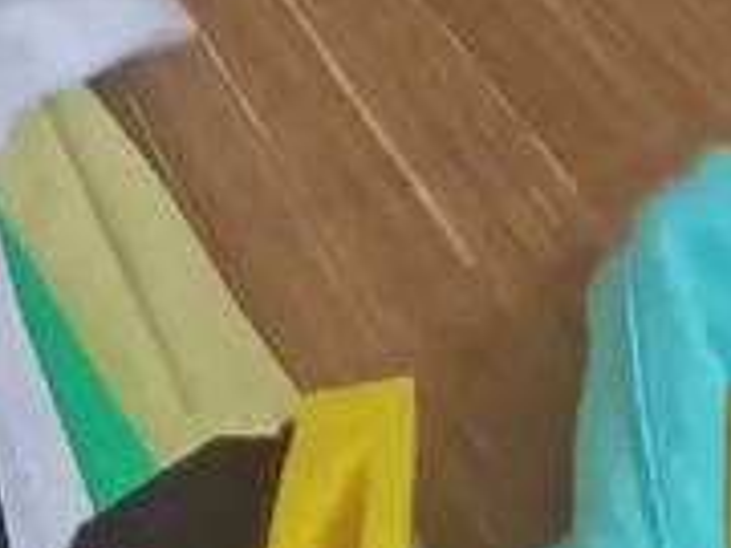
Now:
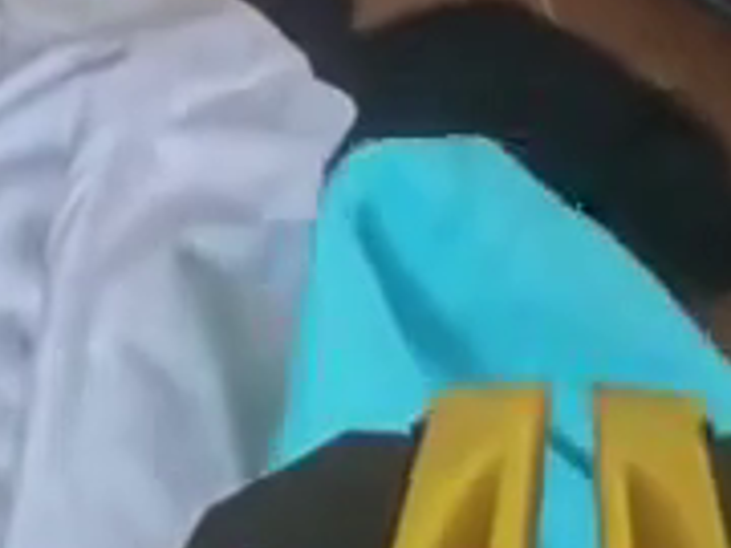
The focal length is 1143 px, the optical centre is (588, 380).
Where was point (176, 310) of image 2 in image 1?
out of view
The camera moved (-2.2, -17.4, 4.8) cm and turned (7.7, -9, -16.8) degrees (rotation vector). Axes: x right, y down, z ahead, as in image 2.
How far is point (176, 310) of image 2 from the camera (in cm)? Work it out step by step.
In image 1: out of view, so can't triangulate
Depth: about 35.6 cm
